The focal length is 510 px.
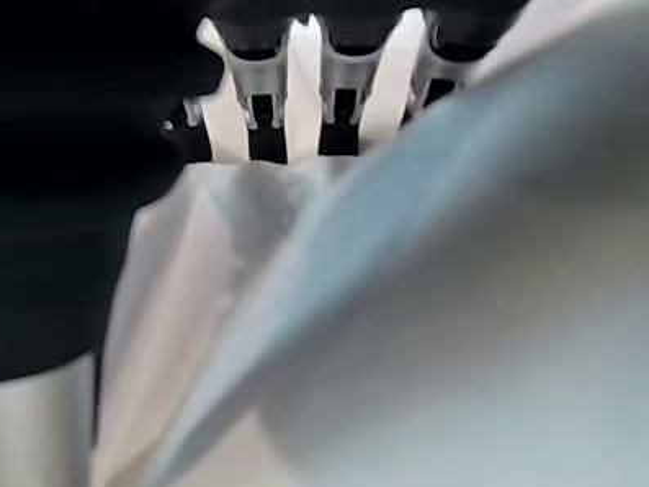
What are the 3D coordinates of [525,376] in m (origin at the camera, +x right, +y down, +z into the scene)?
(0.034, 0.023, 0.093)

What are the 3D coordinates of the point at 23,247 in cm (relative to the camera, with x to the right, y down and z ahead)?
(-3.2, 0.0, 5.2)

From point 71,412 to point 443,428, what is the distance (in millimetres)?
60

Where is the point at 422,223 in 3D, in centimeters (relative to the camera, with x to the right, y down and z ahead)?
(2.2, -0.4, 12.2)

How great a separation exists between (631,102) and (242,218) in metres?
0.112

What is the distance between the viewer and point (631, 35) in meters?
0.156

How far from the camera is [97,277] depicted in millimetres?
61

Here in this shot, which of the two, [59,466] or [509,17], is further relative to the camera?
[509,17]

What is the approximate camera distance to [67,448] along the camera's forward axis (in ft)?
0.262

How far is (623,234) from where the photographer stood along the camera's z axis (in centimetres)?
12.0

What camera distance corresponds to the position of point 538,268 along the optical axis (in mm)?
112

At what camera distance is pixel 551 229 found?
0.120 m

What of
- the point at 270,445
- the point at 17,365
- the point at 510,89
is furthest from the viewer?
the point at 510,89

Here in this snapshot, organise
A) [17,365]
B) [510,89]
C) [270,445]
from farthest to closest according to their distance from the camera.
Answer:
1. [510,89]
2. [270,445]
3. [17,365]

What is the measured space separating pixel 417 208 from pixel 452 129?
38 mm

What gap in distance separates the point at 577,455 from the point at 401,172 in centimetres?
7.9

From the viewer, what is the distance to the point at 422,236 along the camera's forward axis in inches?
4.68

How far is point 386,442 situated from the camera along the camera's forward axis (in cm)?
8.8

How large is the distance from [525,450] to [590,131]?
0.306 feet

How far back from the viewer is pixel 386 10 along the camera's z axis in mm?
102

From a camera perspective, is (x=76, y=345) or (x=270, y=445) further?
(x=270, y=445)

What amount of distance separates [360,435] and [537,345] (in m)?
0.036
